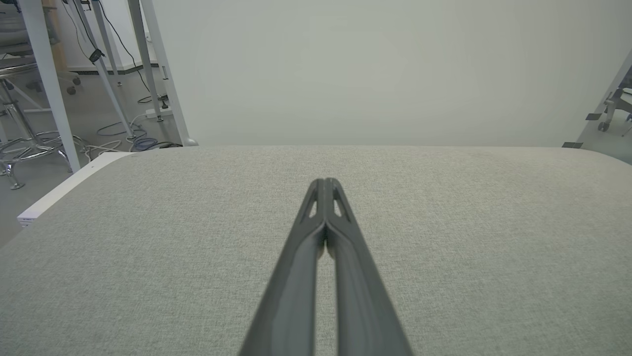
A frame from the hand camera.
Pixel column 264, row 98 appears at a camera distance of 26.4in.
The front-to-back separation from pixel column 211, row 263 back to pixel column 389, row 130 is 18.2in.
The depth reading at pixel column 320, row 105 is 26.5in.
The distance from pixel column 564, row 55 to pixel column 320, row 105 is 24.6in.
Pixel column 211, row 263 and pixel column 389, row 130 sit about 23.7in from each other.
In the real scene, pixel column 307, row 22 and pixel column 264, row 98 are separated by 8.7in, point to point.
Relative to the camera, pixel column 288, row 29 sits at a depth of 22.5in.
